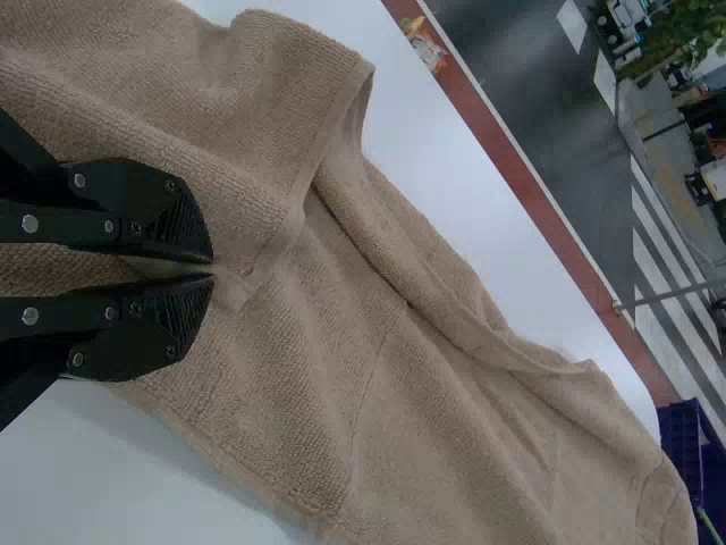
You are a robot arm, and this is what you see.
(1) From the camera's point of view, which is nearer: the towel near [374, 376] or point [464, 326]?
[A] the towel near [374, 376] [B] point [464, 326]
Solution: A
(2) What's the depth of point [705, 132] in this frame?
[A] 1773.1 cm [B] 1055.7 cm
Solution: B
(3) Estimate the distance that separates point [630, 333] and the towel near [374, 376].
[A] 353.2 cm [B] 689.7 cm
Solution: A
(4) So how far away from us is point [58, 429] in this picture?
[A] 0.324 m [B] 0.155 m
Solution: B
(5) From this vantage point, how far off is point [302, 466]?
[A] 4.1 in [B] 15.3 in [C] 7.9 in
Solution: C
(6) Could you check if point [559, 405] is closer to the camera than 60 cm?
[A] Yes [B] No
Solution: A
